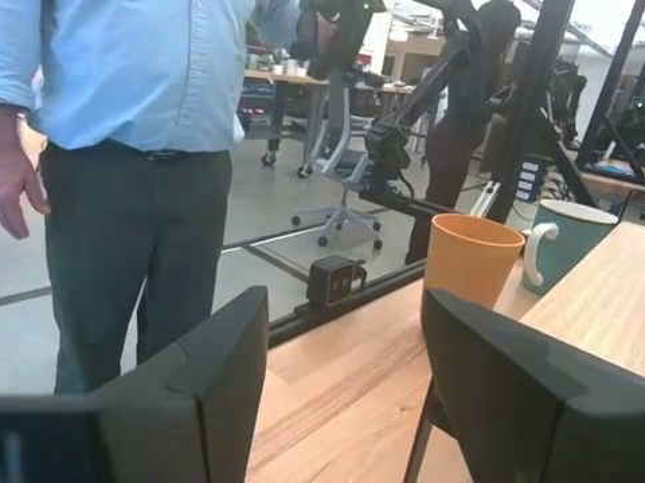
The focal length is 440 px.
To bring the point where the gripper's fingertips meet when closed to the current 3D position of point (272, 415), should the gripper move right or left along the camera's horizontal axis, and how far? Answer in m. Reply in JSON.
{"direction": "left", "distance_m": 0.042}

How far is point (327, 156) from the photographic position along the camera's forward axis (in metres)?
2.891

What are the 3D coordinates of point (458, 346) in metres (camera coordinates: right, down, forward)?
(0.026, 0.020, 0.086)

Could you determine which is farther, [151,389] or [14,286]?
[14,286]

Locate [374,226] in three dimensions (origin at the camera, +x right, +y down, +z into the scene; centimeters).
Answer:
(37.2, -11.3, 323.7)

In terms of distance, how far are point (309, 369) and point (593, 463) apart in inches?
13.38

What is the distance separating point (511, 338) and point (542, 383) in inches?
0.59

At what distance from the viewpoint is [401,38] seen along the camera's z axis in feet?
14.791

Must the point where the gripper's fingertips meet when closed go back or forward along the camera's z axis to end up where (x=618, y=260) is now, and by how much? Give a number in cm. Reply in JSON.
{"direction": "forward", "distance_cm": 21.3}

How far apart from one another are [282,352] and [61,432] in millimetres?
375

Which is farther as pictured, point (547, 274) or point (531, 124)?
point (531, 124)

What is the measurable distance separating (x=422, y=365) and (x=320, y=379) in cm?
10.2

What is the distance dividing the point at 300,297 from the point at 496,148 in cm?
156.3

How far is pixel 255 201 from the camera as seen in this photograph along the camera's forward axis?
3.497 m

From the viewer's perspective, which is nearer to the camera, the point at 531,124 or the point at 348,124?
the point at 531,124

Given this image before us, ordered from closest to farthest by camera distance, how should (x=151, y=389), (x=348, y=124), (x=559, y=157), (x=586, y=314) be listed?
(x=151, y=389) < (x=586, y=314) < (x=559, y=157) < (x=348, y=124)

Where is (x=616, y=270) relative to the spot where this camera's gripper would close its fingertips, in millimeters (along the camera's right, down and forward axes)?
(191, 1, 193)

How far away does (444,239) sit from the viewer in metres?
0.407

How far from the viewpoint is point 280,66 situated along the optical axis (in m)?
3.615

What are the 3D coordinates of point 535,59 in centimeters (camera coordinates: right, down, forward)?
(31.7, -27.2, 66.8)

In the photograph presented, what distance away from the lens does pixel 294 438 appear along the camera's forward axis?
1.004 ft

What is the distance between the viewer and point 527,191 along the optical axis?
30.27 inches

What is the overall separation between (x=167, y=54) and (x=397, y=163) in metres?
0.489

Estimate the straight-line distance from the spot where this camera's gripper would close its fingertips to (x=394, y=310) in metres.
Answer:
0.413

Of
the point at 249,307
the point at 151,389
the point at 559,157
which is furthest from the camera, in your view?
the point at 559,157

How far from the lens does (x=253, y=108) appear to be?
12.345 feet

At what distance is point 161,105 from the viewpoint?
0.633m
